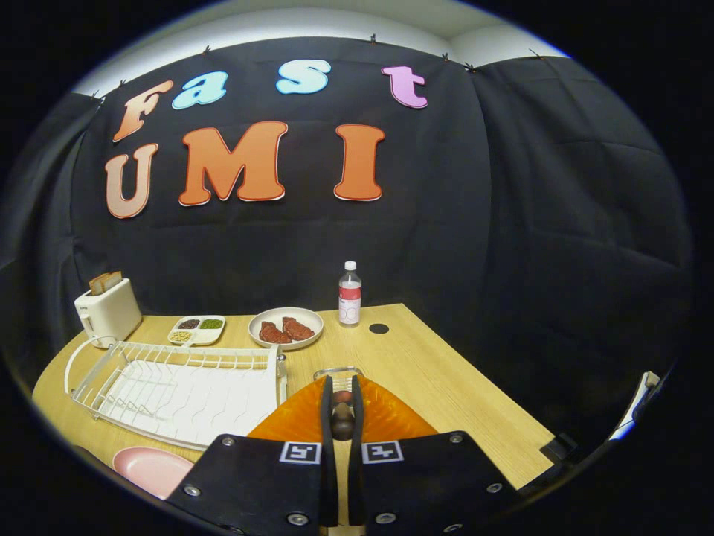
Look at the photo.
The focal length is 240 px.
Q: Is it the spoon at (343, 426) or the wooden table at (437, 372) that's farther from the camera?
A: The wooden table is the more distant one.
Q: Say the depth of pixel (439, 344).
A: Roughly 527 millimetres.
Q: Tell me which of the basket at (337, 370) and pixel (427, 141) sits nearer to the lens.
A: The basket at (337, 370), I think.
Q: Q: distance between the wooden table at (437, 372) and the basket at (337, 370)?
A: About 199 millimetres apart.
